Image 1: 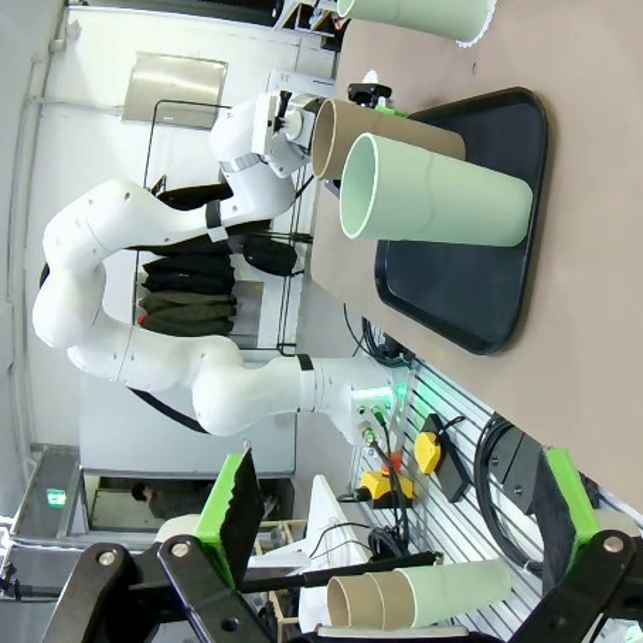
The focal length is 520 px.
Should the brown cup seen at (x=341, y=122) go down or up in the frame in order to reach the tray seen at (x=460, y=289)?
down
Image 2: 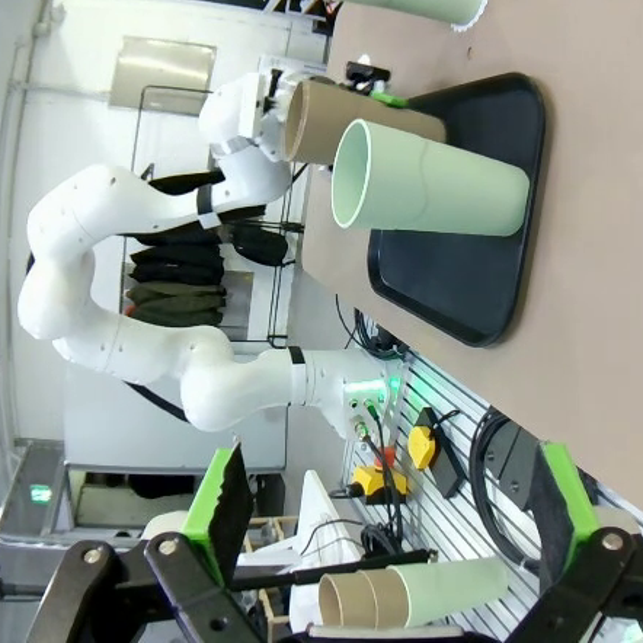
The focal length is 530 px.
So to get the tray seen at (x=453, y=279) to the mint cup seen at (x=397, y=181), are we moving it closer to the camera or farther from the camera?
closer
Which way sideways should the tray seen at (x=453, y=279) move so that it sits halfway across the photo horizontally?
left
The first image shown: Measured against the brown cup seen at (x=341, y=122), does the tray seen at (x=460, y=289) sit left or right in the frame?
right
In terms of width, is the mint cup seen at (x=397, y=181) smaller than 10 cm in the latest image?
yes
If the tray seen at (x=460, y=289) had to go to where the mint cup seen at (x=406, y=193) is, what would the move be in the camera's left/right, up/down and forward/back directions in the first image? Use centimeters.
left by 6.7 cm, then up by 6.4 cm, then back by 17.2 cm
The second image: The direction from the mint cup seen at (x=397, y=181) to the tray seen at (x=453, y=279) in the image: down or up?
down
